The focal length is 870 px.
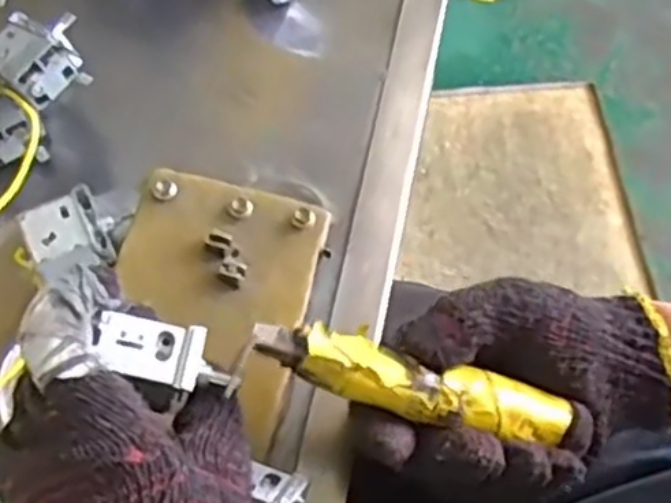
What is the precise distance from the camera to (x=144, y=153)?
0.512 m

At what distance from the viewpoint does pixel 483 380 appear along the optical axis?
0.362m

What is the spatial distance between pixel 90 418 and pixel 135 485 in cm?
2.7

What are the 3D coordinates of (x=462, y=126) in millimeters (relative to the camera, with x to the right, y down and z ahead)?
(200, -196, 1378)

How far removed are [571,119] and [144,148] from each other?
1000 millimetres

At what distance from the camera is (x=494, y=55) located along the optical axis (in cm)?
143.0

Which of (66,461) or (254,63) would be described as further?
(254,63)

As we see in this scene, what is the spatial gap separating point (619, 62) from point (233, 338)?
1.187m

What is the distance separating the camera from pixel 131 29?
0.613m

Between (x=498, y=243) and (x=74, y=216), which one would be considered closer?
(x=74, y=216)

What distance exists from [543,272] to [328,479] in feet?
2.930

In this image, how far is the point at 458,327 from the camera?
35.1 cm

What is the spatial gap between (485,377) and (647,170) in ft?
3.559

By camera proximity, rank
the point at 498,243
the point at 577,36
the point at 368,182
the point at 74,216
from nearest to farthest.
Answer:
1. the point at 74,216
2. the point at 368,182
3. the point at 498,243
4. the point at 577,36

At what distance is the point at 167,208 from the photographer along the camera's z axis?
1.453 feet

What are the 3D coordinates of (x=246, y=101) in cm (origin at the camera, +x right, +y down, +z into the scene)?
(-5.0, -8.4, 48.8)

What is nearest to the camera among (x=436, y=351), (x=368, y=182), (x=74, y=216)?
(x=436, y=351)

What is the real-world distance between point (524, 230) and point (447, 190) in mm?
129

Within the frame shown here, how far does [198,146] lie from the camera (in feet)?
1.566

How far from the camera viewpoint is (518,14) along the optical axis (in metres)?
1.487

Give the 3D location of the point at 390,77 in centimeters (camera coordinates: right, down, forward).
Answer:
(3.2, -10.1, 50.9)

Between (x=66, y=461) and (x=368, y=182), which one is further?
(x=368, y=182)

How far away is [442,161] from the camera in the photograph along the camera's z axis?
135.7 centimetres
